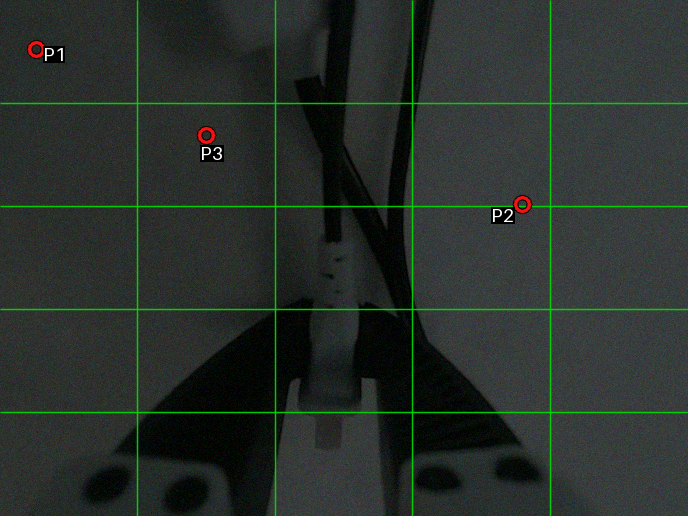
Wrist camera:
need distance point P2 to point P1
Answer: 4.4 in.
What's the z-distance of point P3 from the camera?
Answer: 4.0 in.
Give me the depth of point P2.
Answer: 4.9 in.
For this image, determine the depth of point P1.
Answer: 3.6 in.
